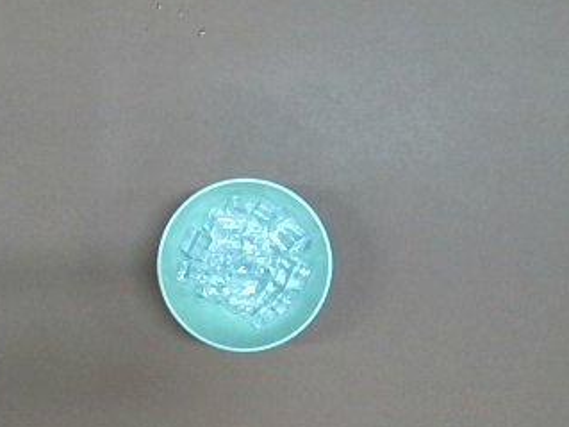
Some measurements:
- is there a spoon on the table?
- no, there's no spoon in view.
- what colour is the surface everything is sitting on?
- it's a greyish brown.
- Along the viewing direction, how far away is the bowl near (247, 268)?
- 56.0 cm
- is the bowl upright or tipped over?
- upright
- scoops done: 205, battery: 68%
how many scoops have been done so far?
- 205 scoops have been done.
